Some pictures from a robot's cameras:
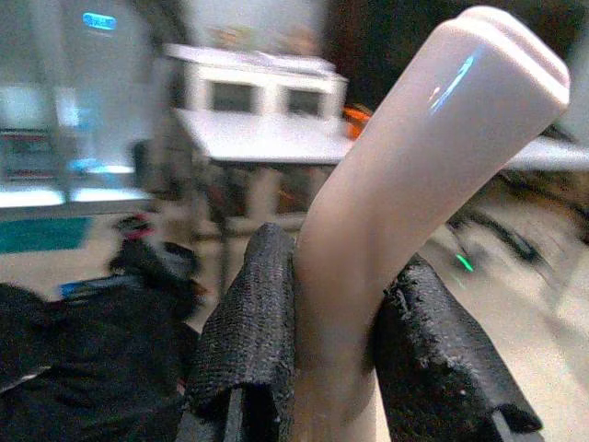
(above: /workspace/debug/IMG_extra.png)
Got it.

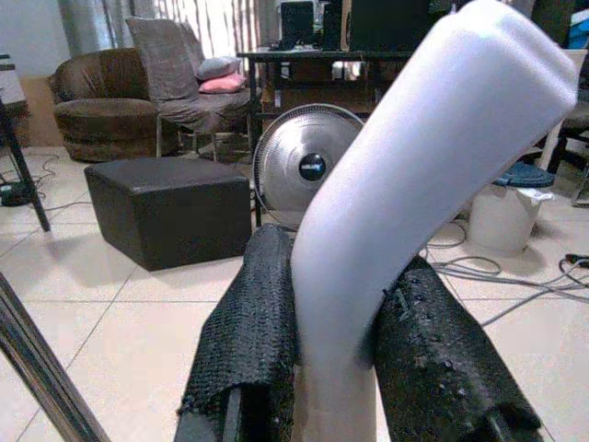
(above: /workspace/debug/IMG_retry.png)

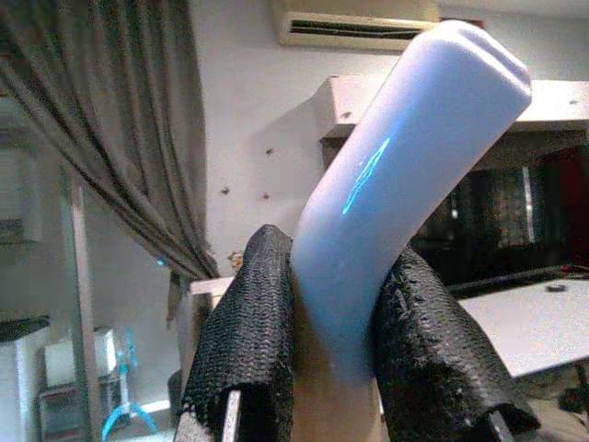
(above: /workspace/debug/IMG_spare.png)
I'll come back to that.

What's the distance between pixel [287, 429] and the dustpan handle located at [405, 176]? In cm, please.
~5.1 cm
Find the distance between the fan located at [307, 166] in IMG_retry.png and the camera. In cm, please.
~114.9 cm
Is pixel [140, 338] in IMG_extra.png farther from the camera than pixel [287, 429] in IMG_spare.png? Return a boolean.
true
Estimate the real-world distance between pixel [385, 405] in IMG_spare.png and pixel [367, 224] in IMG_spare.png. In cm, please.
~3.2 cm
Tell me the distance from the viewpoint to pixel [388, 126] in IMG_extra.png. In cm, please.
~6.5 cm
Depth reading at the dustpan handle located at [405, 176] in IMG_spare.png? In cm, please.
~7.0 cm
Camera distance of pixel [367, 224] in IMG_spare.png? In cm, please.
~7.1 cm
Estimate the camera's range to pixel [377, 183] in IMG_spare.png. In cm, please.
~7.0 cm
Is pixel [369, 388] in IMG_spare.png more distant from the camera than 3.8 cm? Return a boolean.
true
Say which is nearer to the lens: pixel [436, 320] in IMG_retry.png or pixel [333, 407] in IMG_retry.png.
pixel [436, 320] in IMG_retry.png
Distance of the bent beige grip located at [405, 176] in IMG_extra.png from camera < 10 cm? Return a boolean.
true
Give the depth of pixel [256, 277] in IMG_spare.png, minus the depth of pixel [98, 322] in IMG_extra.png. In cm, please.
-78.1 cm
